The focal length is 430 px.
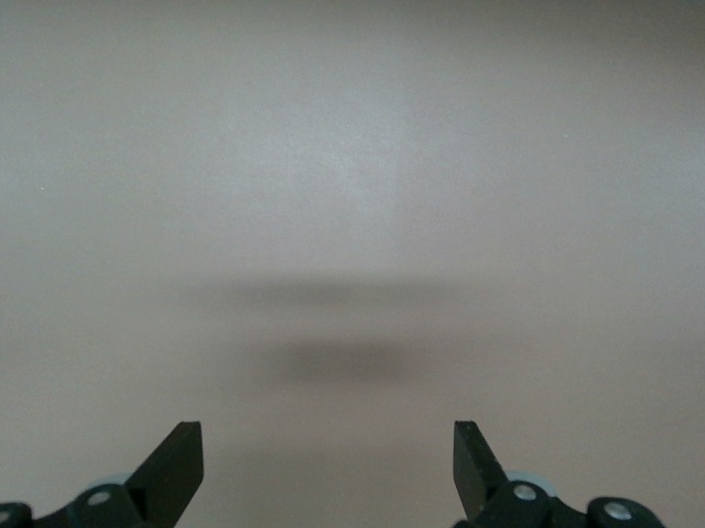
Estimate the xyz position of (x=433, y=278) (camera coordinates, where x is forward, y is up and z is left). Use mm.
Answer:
(486, -11, -88)

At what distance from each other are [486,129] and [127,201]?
402 millimetres

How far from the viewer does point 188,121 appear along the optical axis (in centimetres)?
45.7

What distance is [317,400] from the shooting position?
1.630 feet

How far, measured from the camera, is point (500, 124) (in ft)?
1.540

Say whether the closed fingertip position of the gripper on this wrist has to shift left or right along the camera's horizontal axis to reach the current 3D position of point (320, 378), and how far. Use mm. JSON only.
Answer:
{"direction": "left", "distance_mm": 31}

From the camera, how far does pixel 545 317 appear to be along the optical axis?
496 mm

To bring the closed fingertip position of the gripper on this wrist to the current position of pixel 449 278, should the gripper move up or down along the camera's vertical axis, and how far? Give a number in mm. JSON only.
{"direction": "up", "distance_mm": 51}

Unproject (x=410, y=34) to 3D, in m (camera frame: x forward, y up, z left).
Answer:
(0.454, 0.251, -0.058)

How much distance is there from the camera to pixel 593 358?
504 millimetres

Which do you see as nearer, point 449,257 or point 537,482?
point 449,257

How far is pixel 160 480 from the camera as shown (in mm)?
119

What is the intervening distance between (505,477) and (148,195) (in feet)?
1.511

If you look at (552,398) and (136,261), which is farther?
(552,398)

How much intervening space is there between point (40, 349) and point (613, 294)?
2.169 ft

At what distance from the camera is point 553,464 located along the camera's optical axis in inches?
20.32

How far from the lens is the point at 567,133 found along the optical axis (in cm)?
47.3

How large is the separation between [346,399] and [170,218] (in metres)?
0.286

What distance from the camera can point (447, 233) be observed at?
0.481m

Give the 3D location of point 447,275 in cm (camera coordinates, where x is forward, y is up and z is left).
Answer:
(48.7, -0.8, -10.5)

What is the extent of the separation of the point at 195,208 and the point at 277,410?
249 mm

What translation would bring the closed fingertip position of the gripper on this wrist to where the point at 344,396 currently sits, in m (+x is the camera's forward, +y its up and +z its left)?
(0.333, -0.087, 0.003)

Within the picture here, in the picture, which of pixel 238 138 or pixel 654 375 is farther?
pixel 654 375

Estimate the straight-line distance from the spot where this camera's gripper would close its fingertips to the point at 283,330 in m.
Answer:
0.331

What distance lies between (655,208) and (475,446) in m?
0.489
